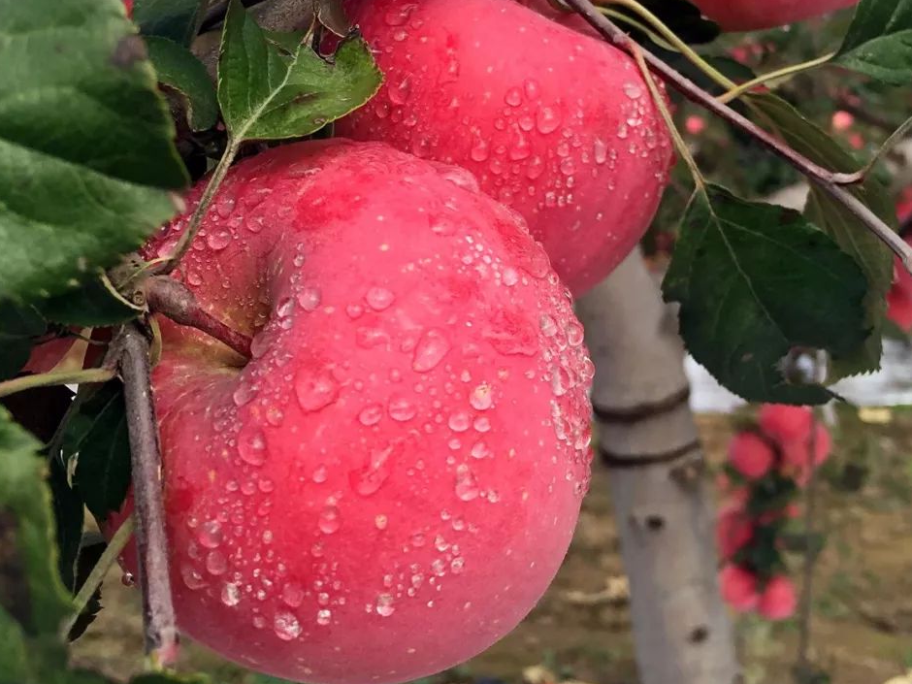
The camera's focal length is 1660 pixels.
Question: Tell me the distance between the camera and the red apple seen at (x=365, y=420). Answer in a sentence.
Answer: Its depth is about 26 cm.

